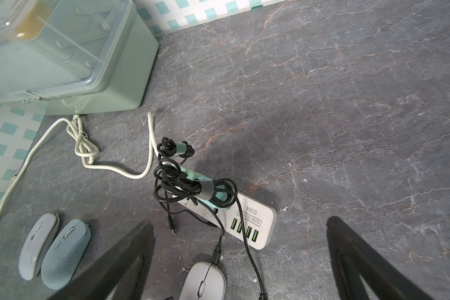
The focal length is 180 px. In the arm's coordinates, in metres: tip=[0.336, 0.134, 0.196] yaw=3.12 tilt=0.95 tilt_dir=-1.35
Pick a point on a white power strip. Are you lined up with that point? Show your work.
White power strip: at (253, 219)
Going straight down, the gripper lands at: (280, 230)
Offset right in the image ~ -0.030 m
Offset up in the image ~ 0.012 m
Image right, in the arm's axes = (cos(yaw), sin(yaw)) = (cos(3.12), sin(3.12)) = (-1.000, 0.022)
Image up, in the arm's axes = (-sin(yaw), cos(yaw)) = (-0.022, -1.000)
Move = offset right * image right + offset up * image up = -0.030 * (-1.000, 0.022) + 0.012 * (-0.022, -1.000) = (0.030, -0.013) m
Goal = tip + move = (0.336, 0.134) + (0.030, -0.013) = (0.366, 0.121) m
Distance to move = sqrt(0.030**2 + (-0.013)**2) = 0.033 m
Lined up (within 0.02 m)? 0.033 >= 0.02, so no
